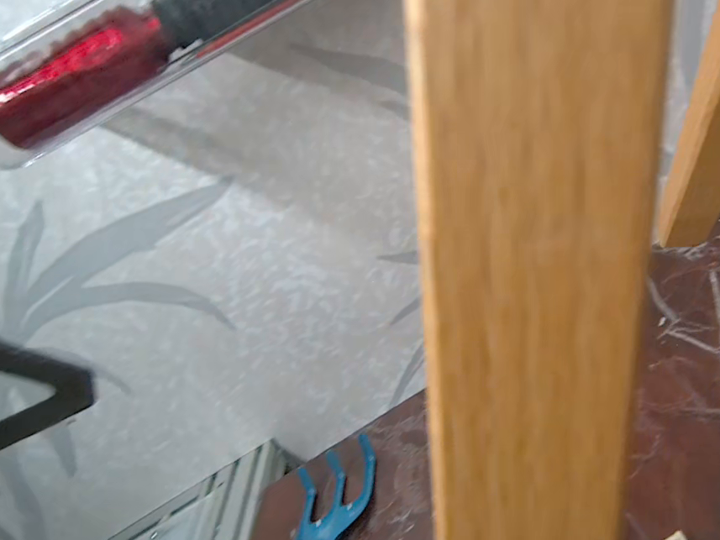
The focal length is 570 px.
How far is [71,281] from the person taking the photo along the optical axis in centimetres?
61.5

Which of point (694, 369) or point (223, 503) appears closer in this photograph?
point (694, 369)

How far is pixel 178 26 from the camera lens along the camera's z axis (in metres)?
0.42

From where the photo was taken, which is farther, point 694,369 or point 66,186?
point 66,186

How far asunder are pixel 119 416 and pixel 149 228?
0.666ft

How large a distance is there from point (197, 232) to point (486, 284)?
1.848 feet

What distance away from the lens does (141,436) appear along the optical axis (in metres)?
0.69

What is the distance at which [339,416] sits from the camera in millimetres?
667

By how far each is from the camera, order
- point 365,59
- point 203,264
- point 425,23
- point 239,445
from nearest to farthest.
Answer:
point 425,23 < point 365,59 < point 203,264 < point 239,445

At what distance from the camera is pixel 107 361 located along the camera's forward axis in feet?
2.13

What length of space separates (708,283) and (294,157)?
1.245 feet

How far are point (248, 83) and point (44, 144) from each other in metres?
0.15

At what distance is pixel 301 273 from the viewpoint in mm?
599

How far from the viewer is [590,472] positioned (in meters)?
0.05

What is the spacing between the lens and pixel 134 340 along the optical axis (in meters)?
0.64

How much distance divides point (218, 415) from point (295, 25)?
0.39m

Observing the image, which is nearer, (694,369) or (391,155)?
(694,369)

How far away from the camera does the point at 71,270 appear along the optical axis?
24.03 inches

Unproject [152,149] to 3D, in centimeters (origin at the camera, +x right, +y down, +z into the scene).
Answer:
(-16.7, -9.7, 55.7)

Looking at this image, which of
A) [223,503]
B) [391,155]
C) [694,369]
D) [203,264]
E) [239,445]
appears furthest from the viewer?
[239,445]

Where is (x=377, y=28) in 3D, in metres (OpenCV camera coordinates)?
(0.019, -0.194, 0.499)

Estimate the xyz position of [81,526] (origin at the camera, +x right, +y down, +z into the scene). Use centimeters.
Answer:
(-28.9, 26.5, 74.1)

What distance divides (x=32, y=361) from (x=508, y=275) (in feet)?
0.92
